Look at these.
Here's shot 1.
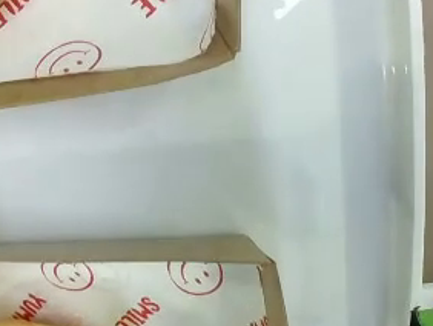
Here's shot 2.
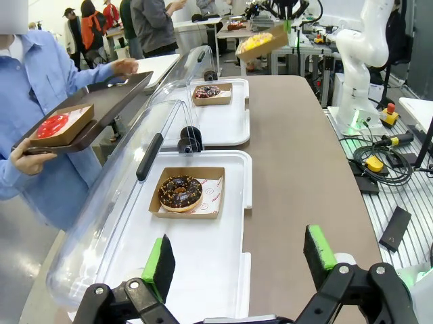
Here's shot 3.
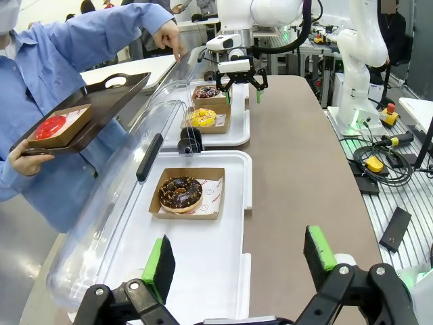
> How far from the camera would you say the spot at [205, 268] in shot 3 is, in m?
0.40
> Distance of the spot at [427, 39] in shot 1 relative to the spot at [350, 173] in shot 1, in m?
0.05
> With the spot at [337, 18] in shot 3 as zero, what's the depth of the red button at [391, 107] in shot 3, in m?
-1.15
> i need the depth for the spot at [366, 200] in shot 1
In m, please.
0.16
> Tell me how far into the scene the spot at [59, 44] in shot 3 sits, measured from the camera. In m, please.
0.53
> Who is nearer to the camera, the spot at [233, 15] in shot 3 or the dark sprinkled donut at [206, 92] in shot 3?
spot at [233, 15] in shot 3
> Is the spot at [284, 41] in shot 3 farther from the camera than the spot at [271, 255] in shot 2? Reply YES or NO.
YES
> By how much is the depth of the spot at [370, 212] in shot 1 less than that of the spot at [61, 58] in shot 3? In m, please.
0.38
